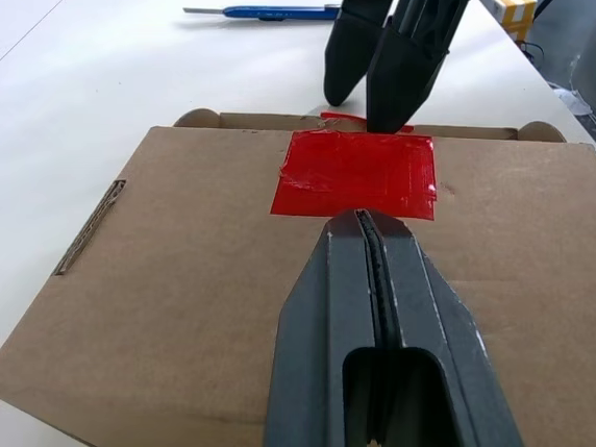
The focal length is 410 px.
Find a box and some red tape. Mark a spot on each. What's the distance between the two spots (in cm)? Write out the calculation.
Box: pixel (142, 347), depth: about 9.0 cm
Red tape: pixel (334, 171), depth: about 12.7 cm
Difference across the image: about 6.0 cm
Depth difference = 12.7 - 9.0 = 3.7 cm
Distance = sqrt(difference across the image^2 + depth difference^2) = sqrt(6.0^2 + 3.7^2) = 7.0 cm
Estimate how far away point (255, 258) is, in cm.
10.6
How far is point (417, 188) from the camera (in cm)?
12.1
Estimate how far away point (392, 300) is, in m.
0.062
